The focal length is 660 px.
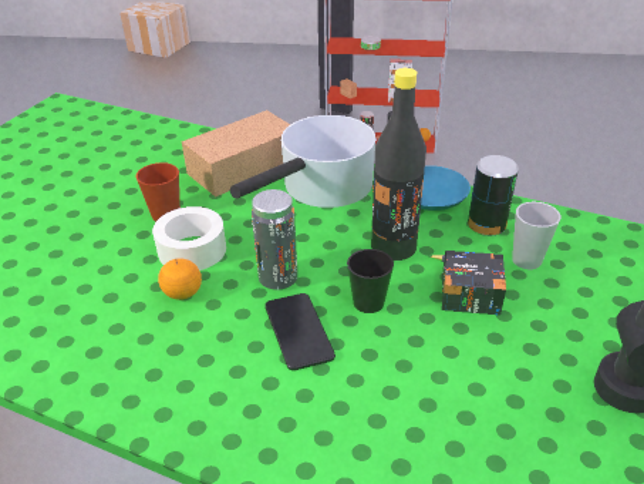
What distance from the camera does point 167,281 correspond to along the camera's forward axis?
980mm

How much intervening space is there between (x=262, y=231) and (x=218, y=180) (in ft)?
0.979

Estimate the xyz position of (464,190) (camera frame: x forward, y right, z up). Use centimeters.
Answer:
(120.3, 25.6, 9.3)

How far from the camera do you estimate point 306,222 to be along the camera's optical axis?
3.830 ft

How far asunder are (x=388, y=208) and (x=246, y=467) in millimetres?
446

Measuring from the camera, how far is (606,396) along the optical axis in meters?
0.836

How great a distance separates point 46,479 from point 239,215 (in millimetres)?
1102

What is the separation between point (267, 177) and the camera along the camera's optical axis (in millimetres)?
1083

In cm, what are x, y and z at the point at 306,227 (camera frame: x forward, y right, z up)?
(115.8, -2.7, 2.5)

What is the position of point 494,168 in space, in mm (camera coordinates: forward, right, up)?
(1067, 274, 116)

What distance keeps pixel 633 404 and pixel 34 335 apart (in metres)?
0.823

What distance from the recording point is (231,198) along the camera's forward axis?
1231 millimetres

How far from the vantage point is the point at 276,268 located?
0.995 metres

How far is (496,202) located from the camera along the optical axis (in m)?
1.082

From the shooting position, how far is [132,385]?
34.75 inches

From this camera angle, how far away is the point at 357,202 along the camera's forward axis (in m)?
1.213
